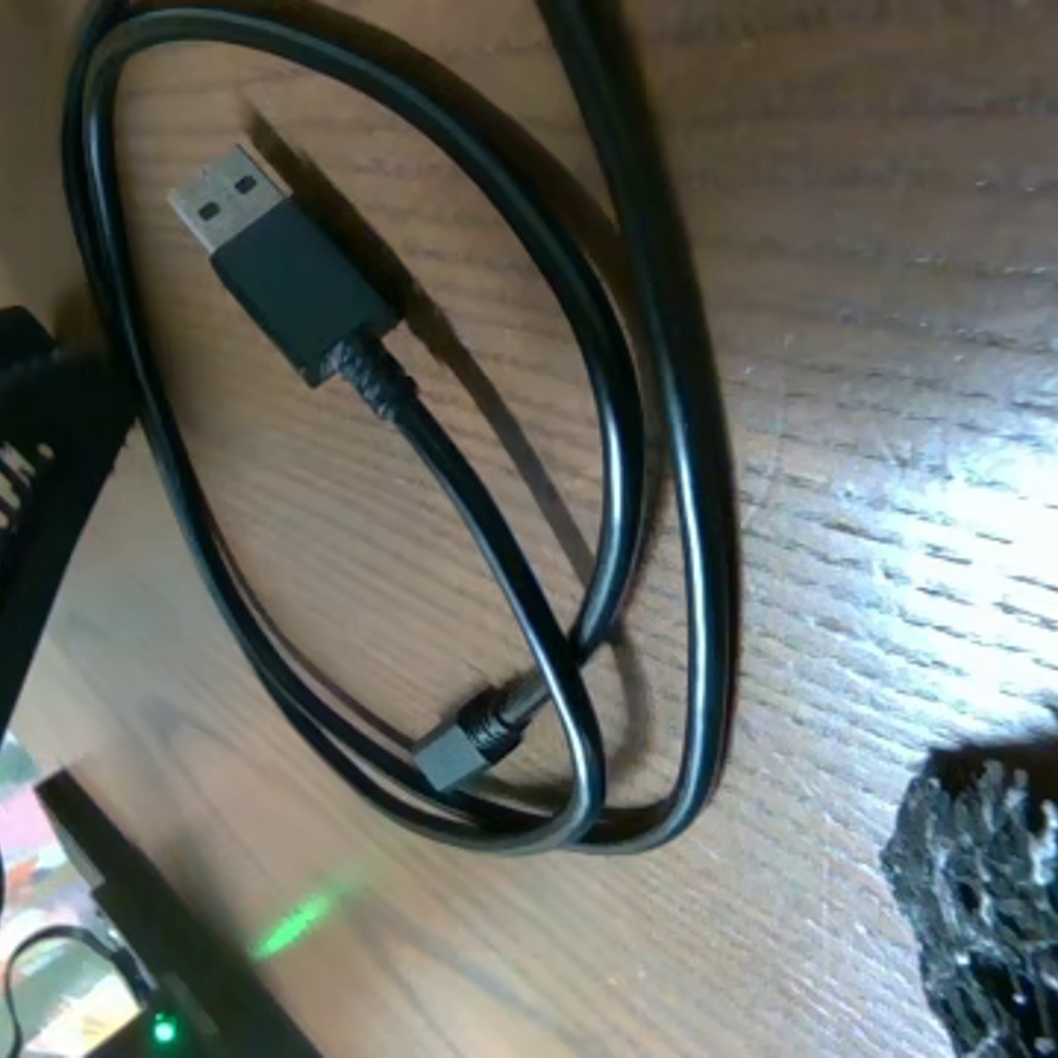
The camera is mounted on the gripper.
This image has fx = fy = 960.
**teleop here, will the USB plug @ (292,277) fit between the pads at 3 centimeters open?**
yes

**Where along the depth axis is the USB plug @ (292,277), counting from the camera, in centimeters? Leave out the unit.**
11.4

